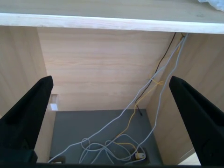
Q: the counter at (92, 21) further from lens than the surface at (109, 101)
(yes/no)
A: no
Q: Estimate the true distance between the counter at (92, 21) and the surface at (109, 101). [centimetres] Leave out the unit.
A: 96.1
Q: How far back from the lens is the surface at (112, 96), in centimetres? Leave out the unit.
A: 111.5
Q: Okay, the surface at (111, 28) versus the surface at (89, 70): which one's closer to the camera?
A: surface at (111, 28)
Q: So how far is the surface at (86, 97) from the surface at (80, 124), in centimetres? Leave out the unit.
A: 20.3
Q: Estimate the distance between the camera and the surface at (86, 97). [centimetres] Leave out the unit.
A: 108.6
Q: Are the camera and the surface at (80, 124) less than 60 cm apart? (yes/no)
A: no
Q: I want to know how far the surface at (116, 113) is from the camera. [centimetres] Leave out the unit.
A: 120.9
